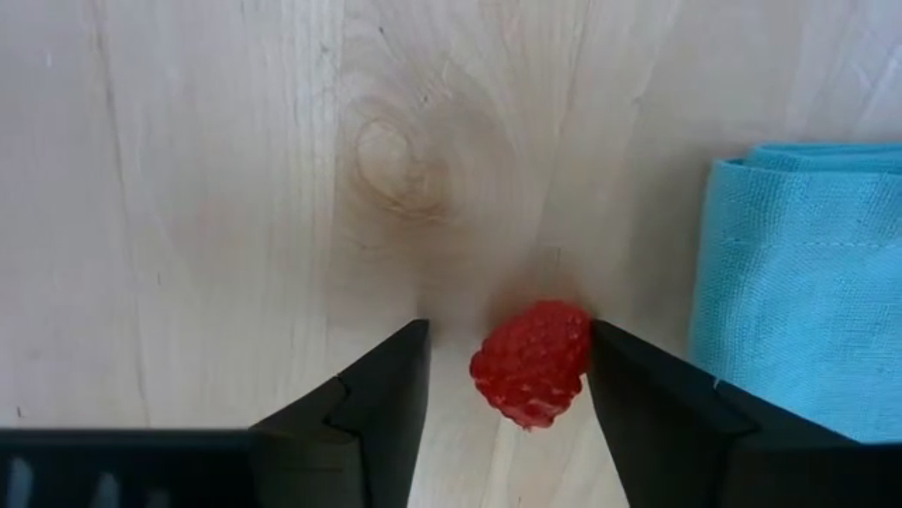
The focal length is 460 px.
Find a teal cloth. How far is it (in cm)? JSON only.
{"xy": [797, 288], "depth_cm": 9.1}
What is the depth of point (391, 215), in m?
0.100
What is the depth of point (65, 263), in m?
0.106
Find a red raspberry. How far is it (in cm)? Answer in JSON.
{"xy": [532, 361], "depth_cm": 9.8}
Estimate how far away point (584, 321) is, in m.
0.101
